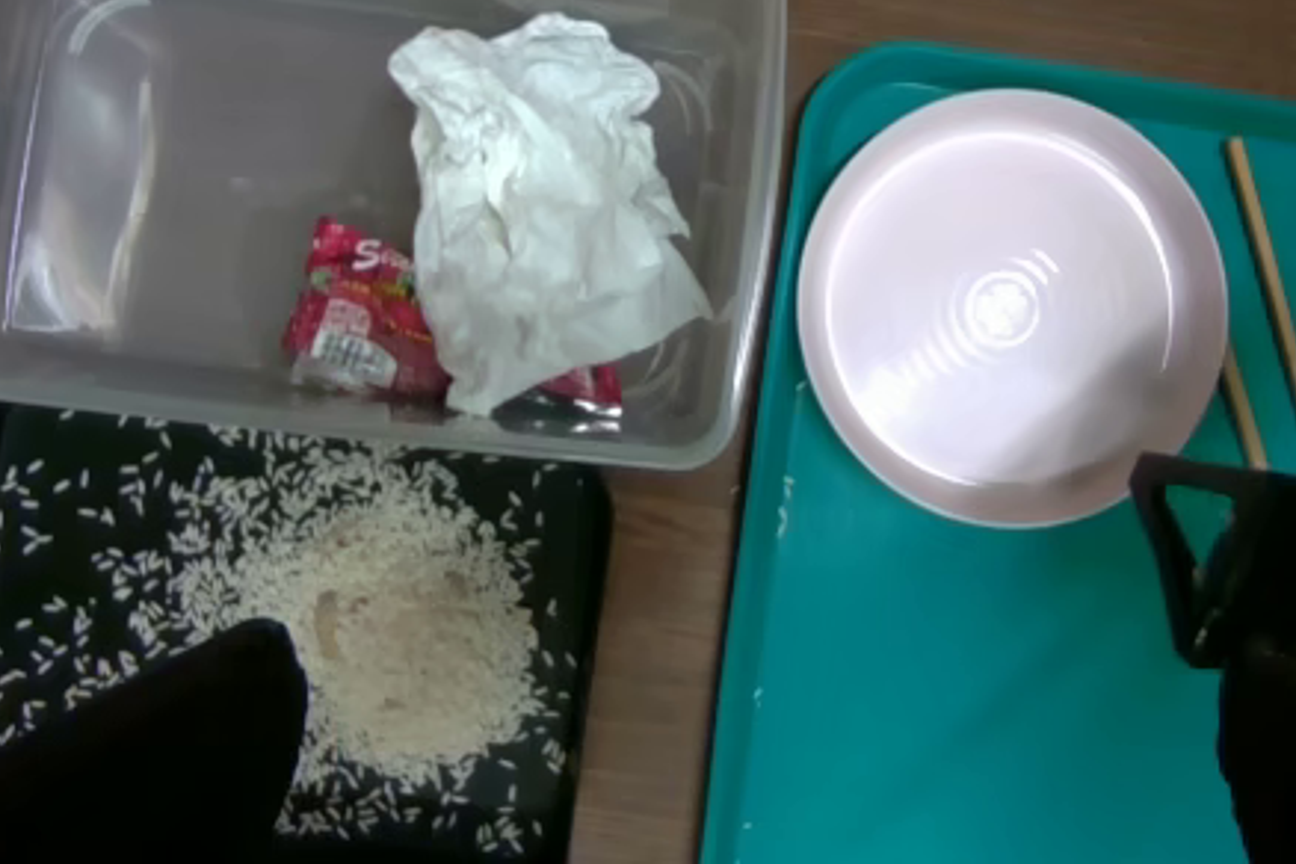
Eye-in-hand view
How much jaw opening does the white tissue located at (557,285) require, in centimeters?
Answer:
9.7 centimeters
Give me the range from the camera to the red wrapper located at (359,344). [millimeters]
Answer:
376 millimeters
